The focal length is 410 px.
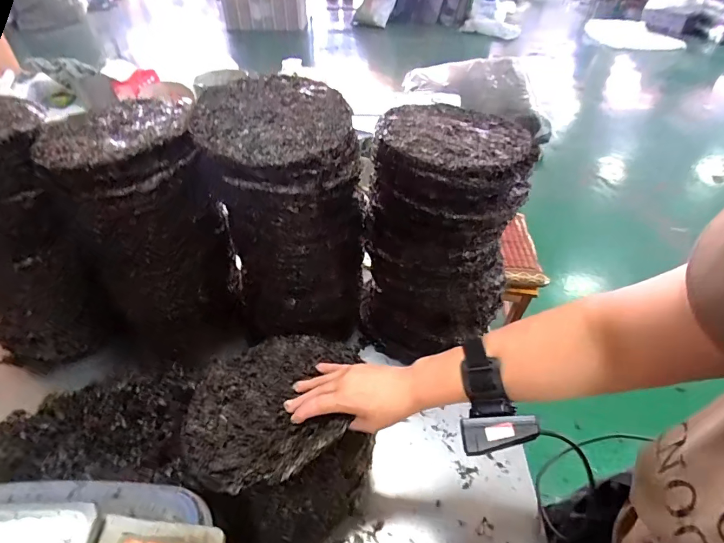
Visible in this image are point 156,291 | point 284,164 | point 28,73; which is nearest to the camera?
point 284,164

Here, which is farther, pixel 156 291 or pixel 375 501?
pixel 156 291

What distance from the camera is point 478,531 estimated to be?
0.525m

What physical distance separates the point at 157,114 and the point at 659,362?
0.644m

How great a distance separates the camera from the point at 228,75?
157.7cm

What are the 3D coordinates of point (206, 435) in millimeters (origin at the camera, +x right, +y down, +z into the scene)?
(-161, 171, 425)

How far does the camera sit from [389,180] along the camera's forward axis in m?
0.541

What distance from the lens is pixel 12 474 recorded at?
50.9 cm

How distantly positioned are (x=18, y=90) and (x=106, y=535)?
1.765 m

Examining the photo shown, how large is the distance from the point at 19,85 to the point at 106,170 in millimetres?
1463

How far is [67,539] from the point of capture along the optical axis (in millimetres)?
281

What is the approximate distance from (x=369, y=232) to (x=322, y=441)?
325 mm

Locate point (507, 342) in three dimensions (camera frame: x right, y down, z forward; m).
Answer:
(0.134, 0.065, 0.374)

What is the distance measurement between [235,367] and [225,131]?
0.291 meters

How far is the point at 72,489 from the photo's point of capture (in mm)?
406

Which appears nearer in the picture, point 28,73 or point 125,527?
point 125,527

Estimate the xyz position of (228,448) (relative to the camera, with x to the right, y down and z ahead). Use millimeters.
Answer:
(-134, 178, 410)

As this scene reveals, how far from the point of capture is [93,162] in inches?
18.78

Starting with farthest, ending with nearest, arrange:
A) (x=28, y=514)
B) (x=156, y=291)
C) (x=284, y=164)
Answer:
(x=156, y=291) > (x=284, y=164) > (x=28, y=514)

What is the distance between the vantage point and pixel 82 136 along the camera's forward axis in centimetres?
53.4

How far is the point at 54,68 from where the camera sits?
1485mm

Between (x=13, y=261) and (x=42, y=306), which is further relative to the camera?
(x=42, y=306)

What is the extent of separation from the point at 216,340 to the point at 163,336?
9.3 centimetres
